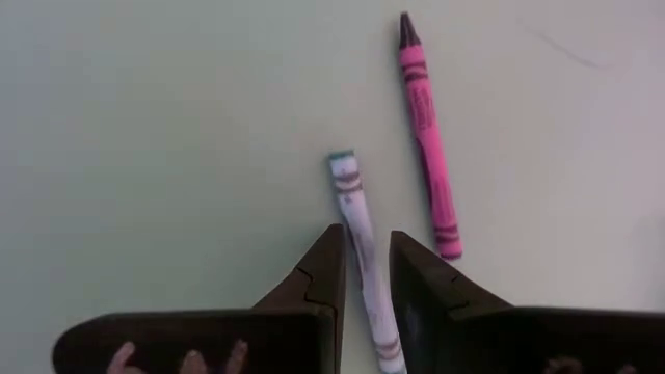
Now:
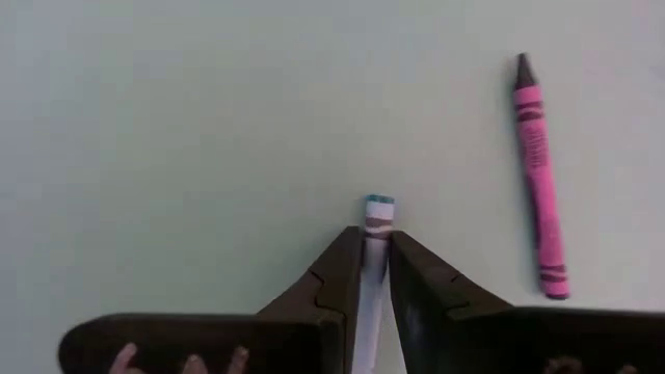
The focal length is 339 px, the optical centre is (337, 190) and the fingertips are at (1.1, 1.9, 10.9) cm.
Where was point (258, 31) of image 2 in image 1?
out of view
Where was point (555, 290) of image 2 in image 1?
[448, 250]
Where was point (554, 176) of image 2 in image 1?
[440, 136]
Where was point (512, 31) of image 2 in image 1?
out of view
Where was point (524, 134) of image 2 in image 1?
[411, 95]
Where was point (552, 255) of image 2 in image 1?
[444, 216]
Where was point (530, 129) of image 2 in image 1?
[416, 89]
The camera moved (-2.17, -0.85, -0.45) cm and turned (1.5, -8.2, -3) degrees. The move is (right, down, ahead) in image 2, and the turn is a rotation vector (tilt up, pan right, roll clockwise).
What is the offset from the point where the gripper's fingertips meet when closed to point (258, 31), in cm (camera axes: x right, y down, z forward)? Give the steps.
Match in image 1: out of view, so can't triangulate
Depth: about 9.6 cm
Right of the camera = (x - centre x) * depth / focal length = (258 - 337) * 9.6 / 339 = -2.2 cm
Down from the camera = (y - centre y) * depth / focal length = (31 - 190) * 9.6 / 339 = -4.5 cm
Offset = (right, down, depth) - fingertips = (-2.2, -4.5, 9.6) - (1.1, 1.9, 10.9) = (-3.3, -6.4, -1.3) cm
Would the fingertips close on that exact spot? no
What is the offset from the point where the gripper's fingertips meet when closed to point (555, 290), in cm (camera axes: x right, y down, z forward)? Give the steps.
Match in image 1: (448, 250)
Lens distortion: small
Without the rotation = (448, 250) rotated by (-1.5, 8.2, 3) degrees = (502, 271)
Disparity in x = 502 - 555 = -53 px
Pixels from centre = 502 - 337 = 165 px
Depth = (focal length * move right - pixels from centre * move ahead) / disparity = (339 * (-2.17) - 165 * (-0.45)) / (-53) = (-735.63 - (-74.25)) / (-53) = -661.38 / (-53) = 12.5 cm
Right of the camera = (x - centre x) * depth / focal length = (555 - 337) * 12.5 / 339 = 8.0 cm
Down from the camera = (y - centre y) * depth / focal length = (290 - 190) * 12.5 / 339 = 3.7 cm
Offset = (right, down, depth) - fingertips = (8.0, 3.7, 12.5) - (1.1, 1.9, 10.9) = (6.9, 1.8, 1.6) cm
Would the fingertips close on that exact spot? no
